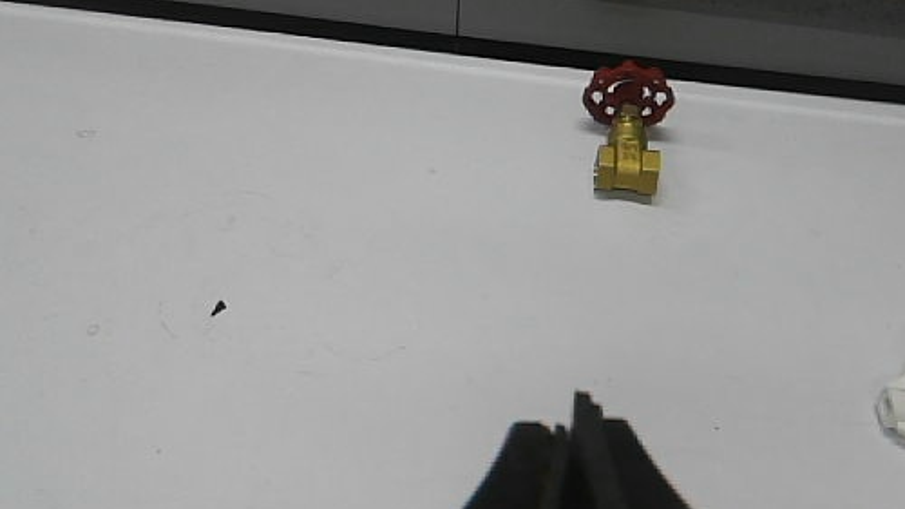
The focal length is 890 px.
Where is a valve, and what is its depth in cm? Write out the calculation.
Position in the image: (627, 98)
Endpoints: (618, 190), (633, 62)
Size in the image = sqrt((633 - 618)^2 + (190 - 62)^2) = 129 px
Real size: about 7.3 cm
Distance from the camera = focal length * real size / size in the image = 890 * 7.3 / 129 = 50.4 cm
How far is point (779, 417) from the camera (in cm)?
39.8
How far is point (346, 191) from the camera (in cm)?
47.1
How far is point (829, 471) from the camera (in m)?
0.38
